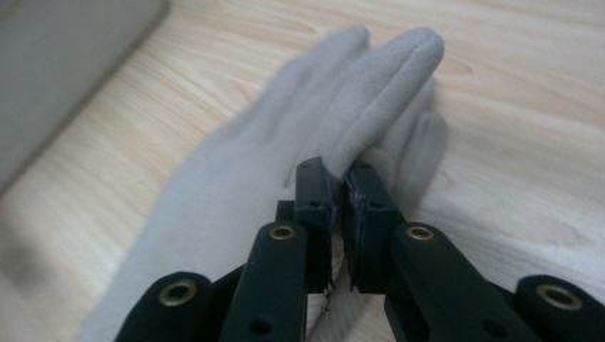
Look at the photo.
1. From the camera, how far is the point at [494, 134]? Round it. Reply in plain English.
Around 14 cm.
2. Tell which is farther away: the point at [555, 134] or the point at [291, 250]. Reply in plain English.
The point at [555, 134] sits farther back.
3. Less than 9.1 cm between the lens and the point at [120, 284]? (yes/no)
No
